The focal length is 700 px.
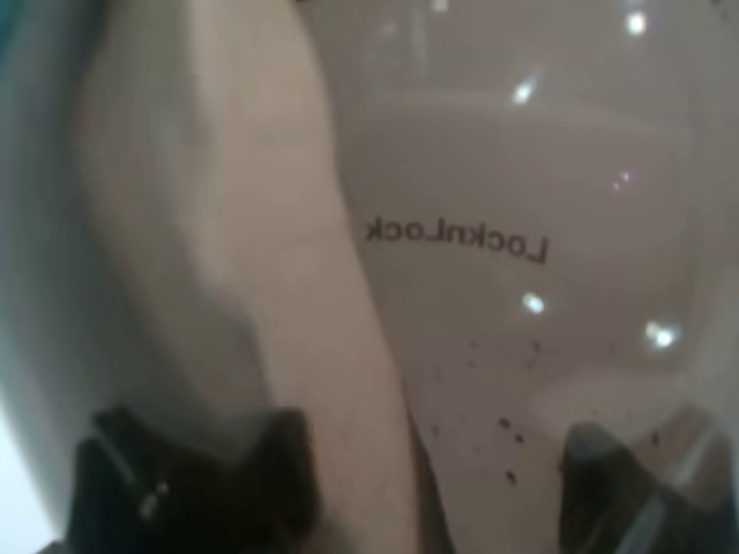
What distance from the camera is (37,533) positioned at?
0.239m

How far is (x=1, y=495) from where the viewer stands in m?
0.230
